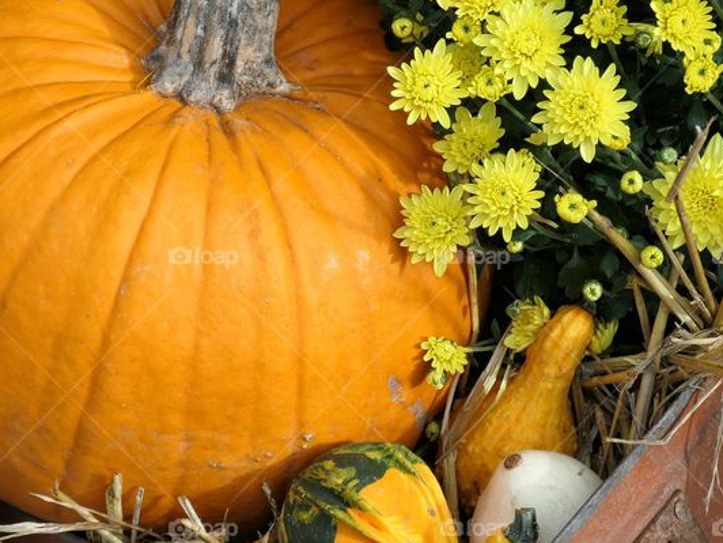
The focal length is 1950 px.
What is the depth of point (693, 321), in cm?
98.5
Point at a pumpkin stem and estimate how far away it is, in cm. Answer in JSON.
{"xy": [222, 29], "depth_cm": 96.2}
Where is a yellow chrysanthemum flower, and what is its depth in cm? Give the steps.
Position in the image: (697, 199)
Edge pixels: (682, 245), (714, 136)
Size in pixels = sqrt((714 - 682)**2 + (245 - 136)**2) = 114 px
True size ~ 5.4 cm
Distance from the camera = focal length * true size / size in pixels = 1950 * 5.4 / 114 = 92.4 cm
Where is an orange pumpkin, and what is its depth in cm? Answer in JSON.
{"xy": [140, 223], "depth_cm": 93.7}
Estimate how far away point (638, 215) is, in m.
0.985
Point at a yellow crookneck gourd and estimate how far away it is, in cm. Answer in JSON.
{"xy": [383, 528], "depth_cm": 94.3}
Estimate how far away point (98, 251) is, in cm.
93.4
